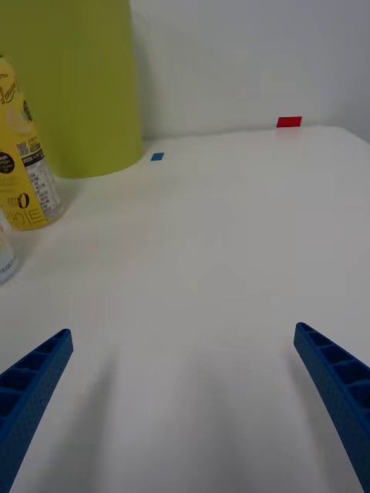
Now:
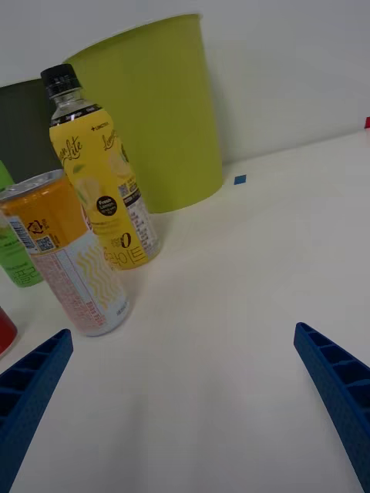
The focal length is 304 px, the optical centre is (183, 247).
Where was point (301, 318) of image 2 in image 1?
[168, 286]
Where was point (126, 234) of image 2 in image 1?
[23, 194]
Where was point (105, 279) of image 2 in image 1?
out of view
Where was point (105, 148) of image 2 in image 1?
[3, 101]
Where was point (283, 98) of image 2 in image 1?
[208, 83]
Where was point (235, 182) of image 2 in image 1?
[152, 159]
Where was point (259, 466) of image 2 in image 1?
[97, 402]
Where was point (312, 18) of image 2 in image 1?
[241, 11]
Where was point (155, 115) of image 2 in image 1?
[71, 76]
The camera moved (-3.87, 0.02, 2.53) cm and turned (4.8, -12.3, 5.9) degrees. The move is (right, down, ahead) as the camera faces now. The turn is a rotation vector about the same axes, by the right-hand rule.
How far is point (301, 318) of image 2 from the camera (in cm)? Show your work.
Match in image 1: (168, 286)
Lens distortion: small
With the camera's turn undone = (168, 286) rotated by (-4.8, 12.3, -5.9) degrees = (240, 311)
Disparity in x = 240 - 301 = -61 px
Pixels from centre = 240 - 183 = 57 px
Depth = (focal length * move right - pixels from centre * move ahead) / disparity = (304 * (-3.87) - 57 * 2.53) / (-61) = (-1176.48 - 144.21) / (-61) = -1320.69 / (-61) = 21.7 cm
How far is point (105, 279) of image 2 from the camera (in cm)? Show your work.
Match in image 1: out of view, so can't triangulate
Estimated depth: about 24.5 cm
